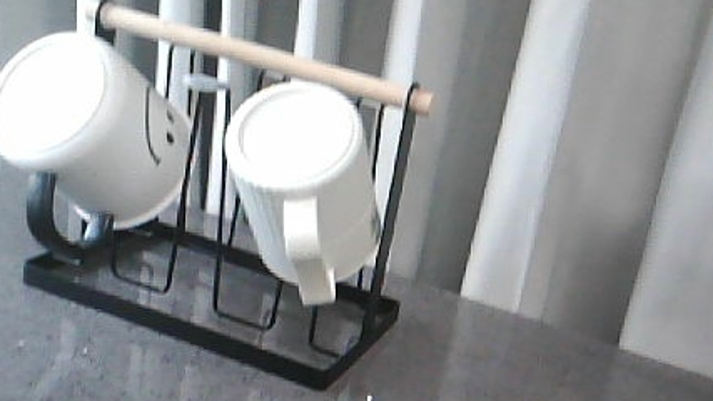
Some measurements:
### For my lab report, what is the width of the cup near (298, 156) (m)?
0.077m, roughly.

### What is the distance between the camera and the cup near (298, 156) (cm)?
46.5cm or so.

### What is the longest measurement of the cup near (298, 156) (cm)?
Roughly 12.1cm.

